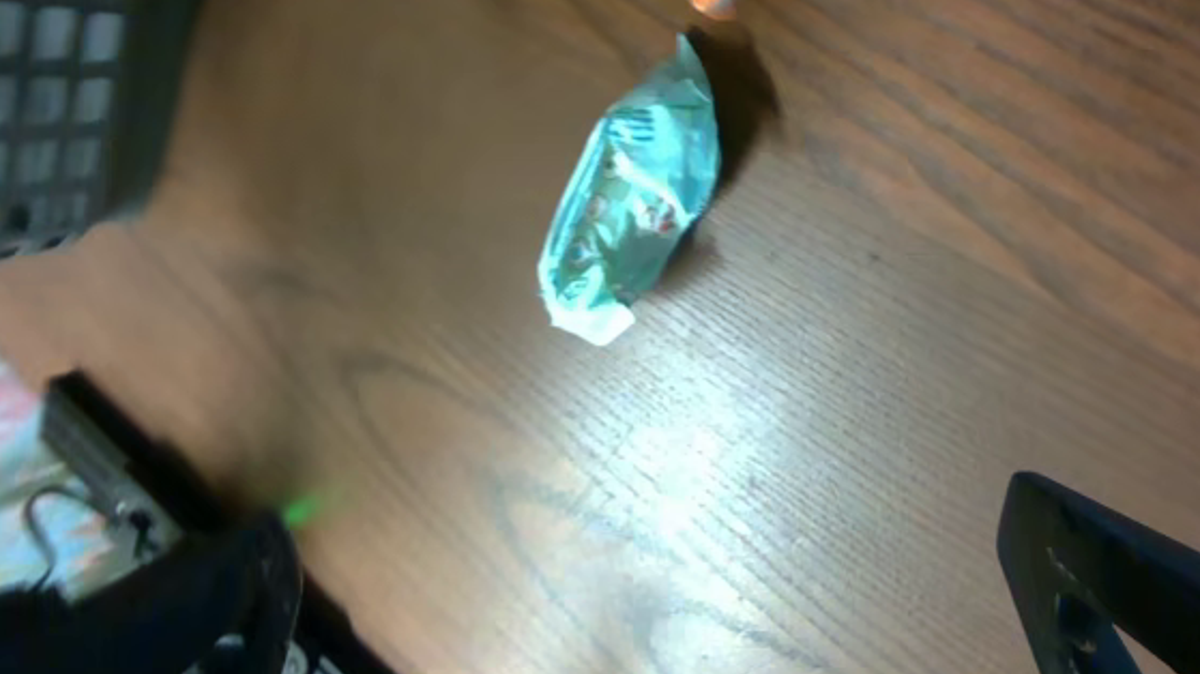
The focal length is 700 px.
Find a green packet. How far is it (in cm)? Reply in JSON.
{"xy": [640, 189], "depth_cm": 26.1}
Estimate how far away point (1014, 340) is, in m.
0.24
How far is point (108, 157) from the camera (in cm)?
39.8
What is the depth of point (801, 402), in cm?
28.1
